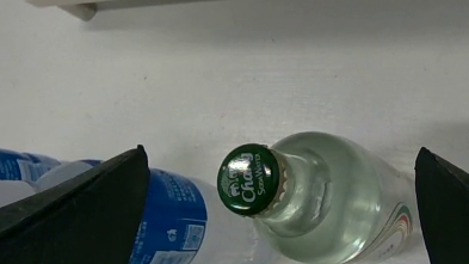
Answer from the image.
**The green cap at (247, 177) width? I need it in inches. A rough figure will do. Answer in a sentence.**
The width of the green cap at (247, 177) is 1 inch.

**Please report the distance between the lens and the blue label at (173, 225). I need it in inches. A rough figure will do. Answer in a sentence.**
Along the camera's viewing axis, the blue label at (173, 225) is 9 inches out.

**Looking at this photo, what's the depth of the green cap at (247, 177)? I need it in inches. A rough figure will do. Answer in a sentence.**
The green cap at (247, 177) is at a depth of 7 inches.

